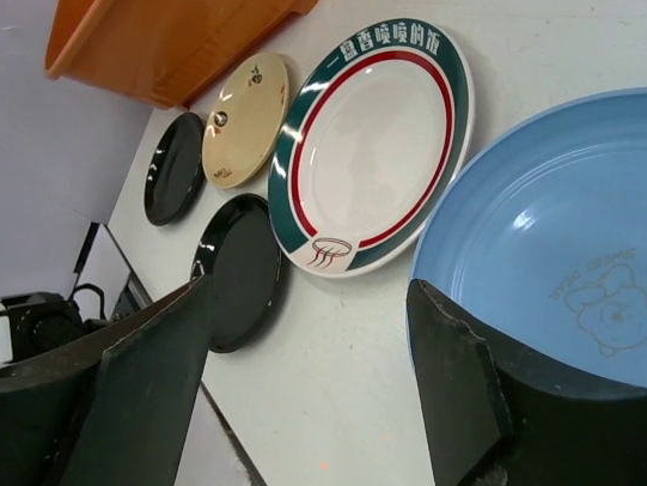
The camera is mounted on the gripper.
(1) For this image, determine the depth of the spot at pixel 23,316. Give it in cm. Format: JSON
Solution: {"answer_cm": 48.0}
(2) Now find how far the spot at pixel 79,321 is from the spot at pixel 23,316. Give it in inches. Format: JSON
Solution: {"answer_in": 2.2}
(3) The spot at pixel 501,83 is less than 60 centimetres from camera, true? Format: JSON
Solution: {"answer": true}
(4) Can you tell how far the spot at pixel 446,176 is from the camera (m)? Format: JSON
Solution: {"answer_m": 0.286}
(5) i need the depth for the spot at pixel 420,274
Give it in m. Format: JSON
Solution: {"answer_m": 0.276}
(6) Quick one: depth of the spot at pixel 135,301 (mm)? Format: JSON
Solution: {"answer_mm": 627}
